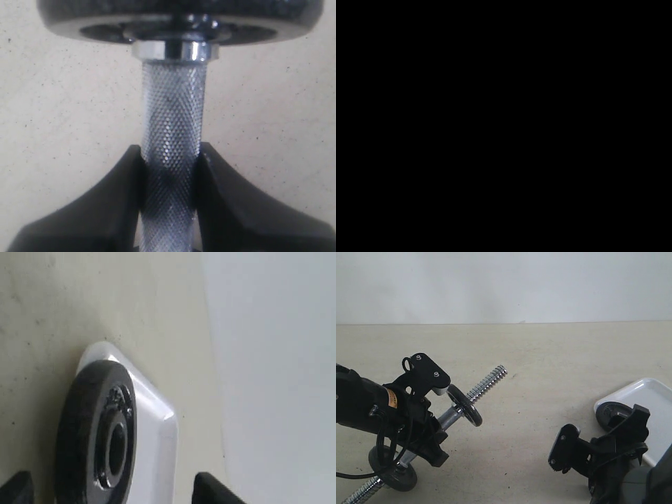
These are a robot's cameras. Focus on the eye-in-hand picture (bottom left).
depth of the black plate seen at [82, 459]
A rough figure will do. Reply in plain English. The camera's distance to the black plate seen at [82, 459] comes out to 0.14 metres.
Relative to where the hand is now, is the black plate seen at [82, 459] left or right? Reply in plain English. The black plate seen at [82, 459] lies to the gripper's left.
